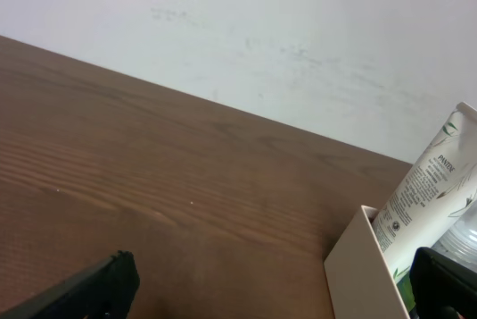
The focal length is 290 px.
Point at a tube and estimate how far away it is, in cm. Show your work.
Pixel: (473, 150)
Endpoints: (413, 165), (462, 213)
Size in the image = √((462 - 413)² + (213 - 165)²) = 69 px
Physical size ≈ 5.3 cm
Depth = focal length × physical size / size in the image = 290 × 5.3 / 69 = 22.3 cm
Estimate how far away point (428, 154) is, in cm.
23.6
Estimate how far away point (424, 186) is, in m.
0.229
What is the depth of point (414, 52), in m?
0.551
